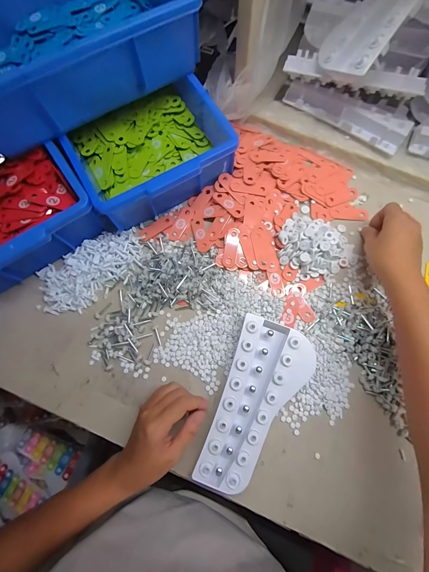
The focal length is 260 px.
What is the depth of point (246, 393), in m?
0.341
